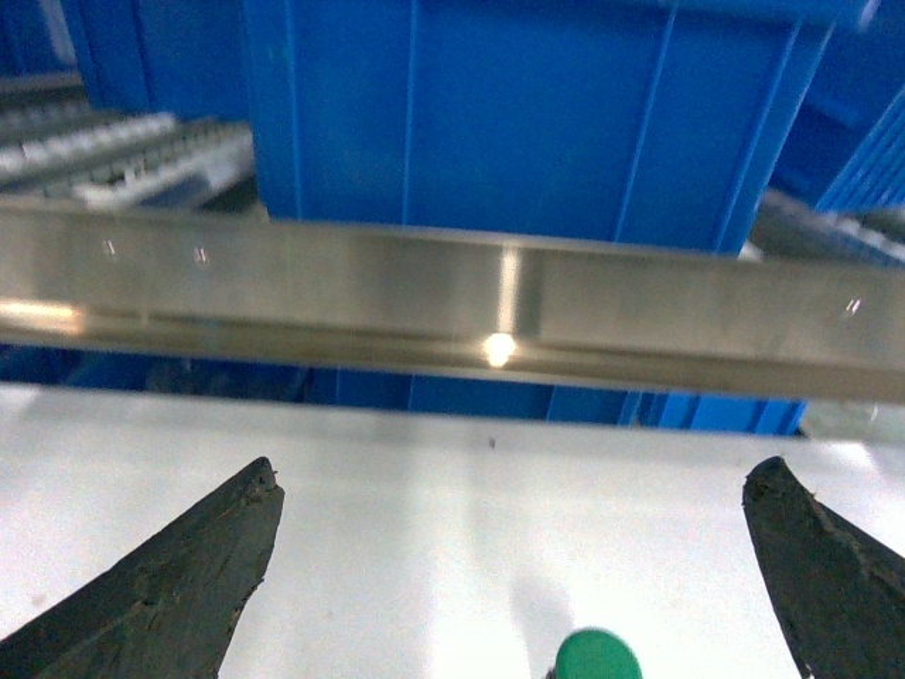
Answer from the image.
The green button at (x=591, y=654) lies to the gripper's right.
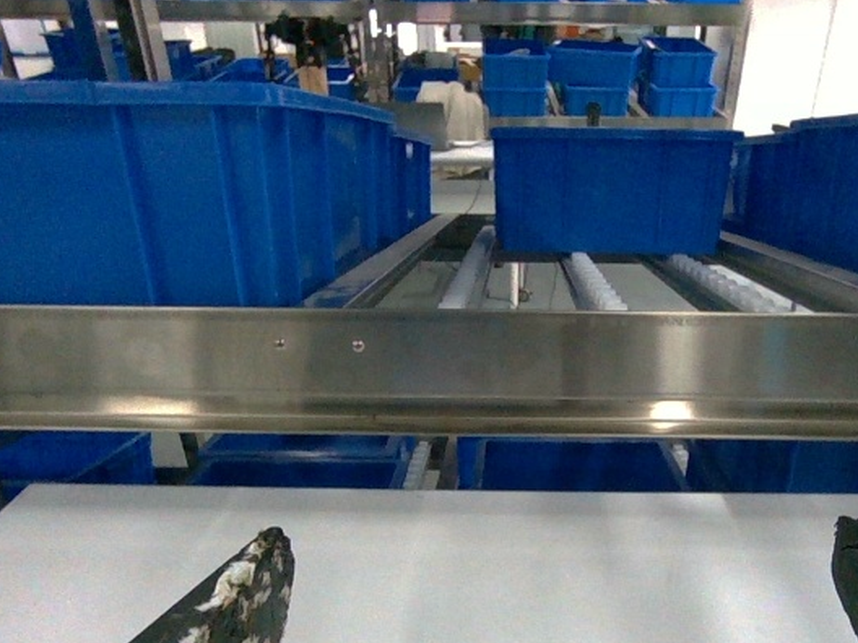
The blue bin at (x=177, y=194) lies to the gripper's left.
